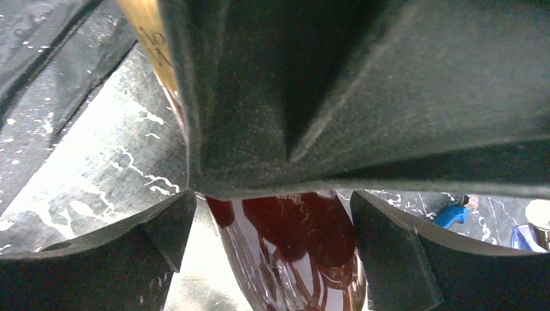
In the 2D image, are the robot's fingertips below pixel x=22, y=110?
Yes.
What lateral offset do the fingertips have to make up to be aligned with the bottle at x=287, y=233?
Right: 6 mm.
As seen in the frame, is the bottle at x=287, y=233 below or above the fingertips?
Below.
